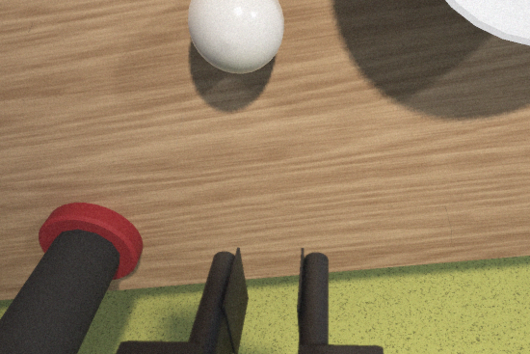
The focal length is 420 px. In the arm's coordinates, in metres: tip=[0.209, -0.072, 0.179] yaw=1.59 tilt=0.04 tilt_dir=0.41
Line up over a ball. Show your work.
Ball: at (235, 22)
Where the gripper would land: (300, 31)
Error right in the picture: about -0.032 m
Error up in the picture: about 0.023 m
Picture right, in the arm's axes = (cos(yaw), sin(yaw)) = (cos(1.59), sin(1.59)) = (-0.019, 1.000)
Picture up, in the arm's axes = (-sin(yaw), cos(yaw)) = (-1.000, -0.019)
Move = error right * picture right + error up * picture up = -0.032 * (-0.019, 1.000) + 0.023 * (-1.000, -0.019) = (-0.022, -0.032) m
Goal = tip + move = (0.209, -0.072) + (-0.022, -0.032) = (0.187, -0.104) m
Length of the move = sqrt((-0.022)^2 + (-0.032)^2) = 0.039 m
Lined up to begin with (within 0.02 m)? 0.039 >= 0.02, so no
